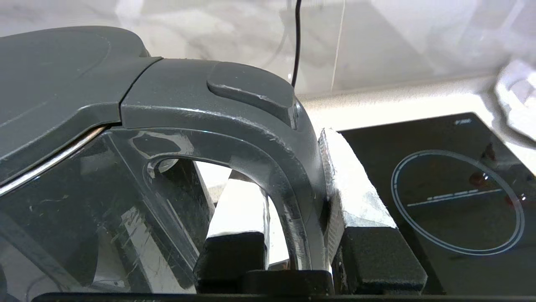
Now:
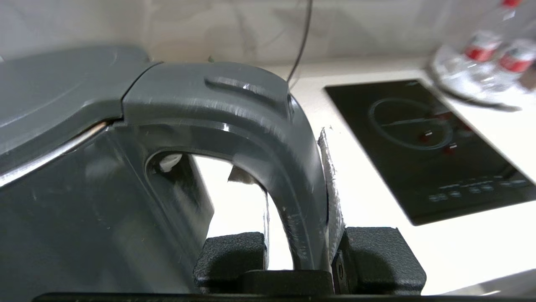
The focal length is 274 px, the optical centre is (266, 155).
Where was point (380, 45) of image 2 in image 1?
[414, 69]
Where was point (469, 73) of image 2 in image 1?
out of view
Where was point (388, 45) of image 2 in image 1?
[427, 66]
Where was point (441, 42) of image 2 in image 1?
[511, 54]
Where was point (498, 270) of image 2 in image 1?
out of view
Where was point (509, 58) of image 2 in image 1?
out of view
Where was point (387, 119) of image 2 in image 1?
[418, 192]
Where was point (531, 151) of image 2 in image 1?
out of view
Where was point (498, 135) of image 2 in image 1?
out of view
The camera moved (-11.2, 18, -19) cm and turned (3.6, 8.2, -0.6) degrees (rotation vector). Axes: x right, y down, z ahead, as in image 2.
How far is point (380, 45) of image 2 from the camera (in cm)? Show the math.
Match in image 1: (414, 69)
Lens distortion: small
With the camera's turn undone = (414, 69) rotated by (-3.6, -8.2, 0.6) degrees = (365, 94)
Parallax in y = 94 - 45 = 49 px
Pixels from centre = 94 - 155 = -61 px
Depth = (focal length * move down - pixels from centre * move ahead) / parallax = (274 * 18 - (-61) * (-19)) / 49 = (4932 - 1159) / 49 = 3773 / 49 = 77.0 cm
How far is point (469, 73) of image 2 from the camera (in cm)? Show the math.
Match in image 1: out of view, so can't triangulate
Depth ≈ 74.1 cm
